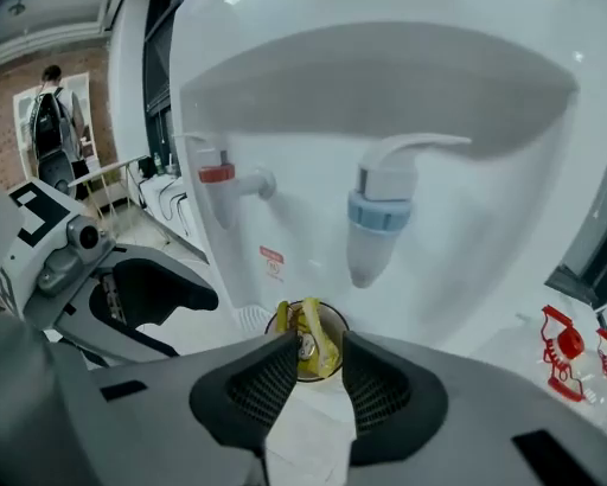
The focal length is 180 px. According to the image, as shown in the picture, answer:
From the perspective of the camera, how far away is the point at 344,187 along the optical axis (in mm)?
121

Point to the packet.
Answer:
(313, 336)

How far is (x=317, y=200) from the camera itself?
140 mm

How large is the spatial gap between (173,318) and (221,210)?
102.6 cm

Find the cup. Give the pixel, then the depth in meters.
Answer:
(337, 320), 0.176 meters

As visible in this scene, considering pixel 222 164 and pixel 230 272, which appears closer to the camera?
pixel 222 164

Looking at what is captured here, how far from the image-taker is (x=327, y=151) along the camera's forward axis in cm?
11.5

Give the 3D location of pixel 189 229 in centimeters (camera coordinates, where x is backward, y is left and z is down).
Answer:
(-102.7, 71.4, -8.4)

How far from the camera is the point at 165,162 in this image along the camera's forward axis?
5.425 ft

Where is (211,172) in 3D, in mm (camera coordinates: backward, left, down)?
(-113, 64, -48)

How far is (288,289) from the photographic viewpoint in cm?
22.1

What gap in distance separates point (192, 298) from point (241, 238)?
94mm

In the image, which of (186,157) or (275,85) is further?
(186,157)

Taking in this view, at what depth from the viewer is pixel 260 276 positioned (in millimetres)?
243

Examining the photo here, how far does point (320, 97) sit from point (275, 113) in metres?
0.04

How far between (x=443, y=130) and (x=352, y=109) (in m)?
0.05

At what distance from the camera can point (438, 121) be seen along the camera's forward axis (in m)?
0.07

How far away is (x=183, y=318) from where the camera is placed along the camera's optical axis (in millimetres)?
824

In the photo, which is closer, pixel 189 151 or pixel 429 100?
pixel 429 100
